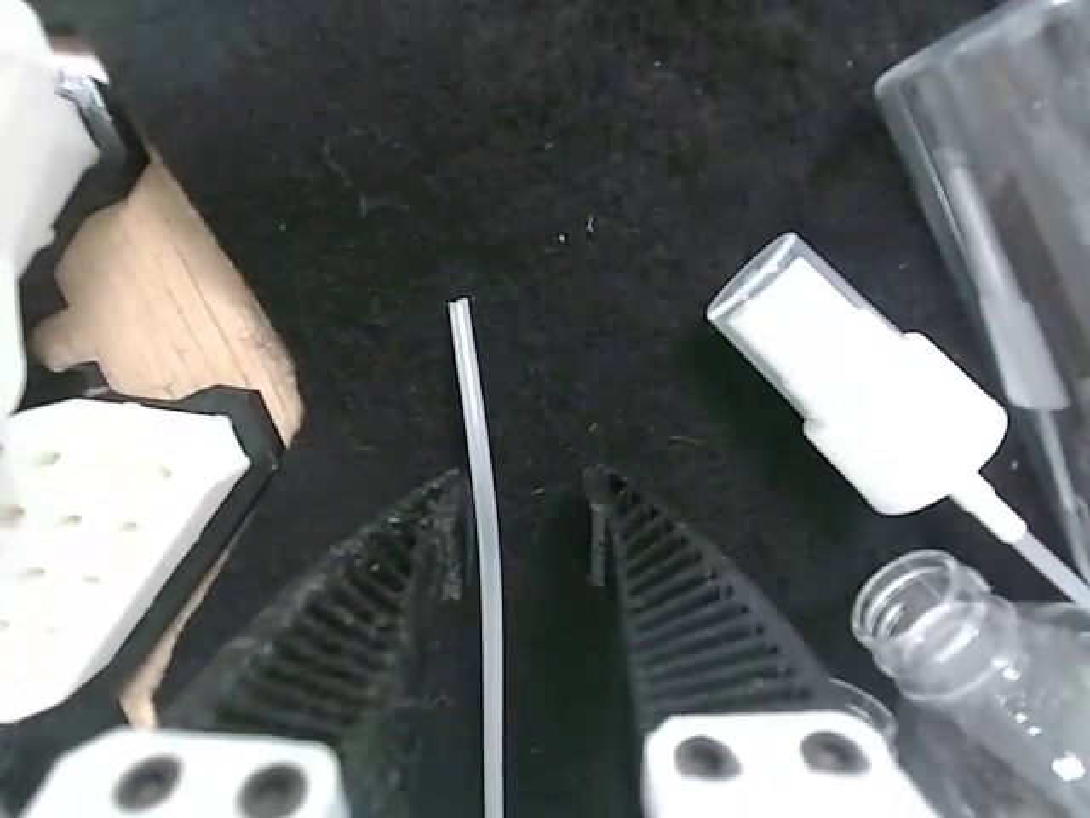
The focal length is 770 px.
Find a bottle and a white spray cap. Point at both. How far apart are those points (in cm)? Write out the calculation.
Bottle: pixel (990, 673), depth: about 10.6 cm
White spray cap: pixel (894, 416), depth: about 11.1 cm
Difference in the image plane: about 3.7 cm
Depth difference = 11.1 - 10.6 = 0.5 cm
Straight-line distance = sqrt(difference in the image plane^2 + depth difference^2) = sqrt(3.7^2 + 0.5^2) = 3.7 cm
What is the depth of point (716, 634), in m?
0.094
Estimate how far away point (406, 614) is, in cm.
10.0
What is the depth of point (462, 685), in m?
0.140
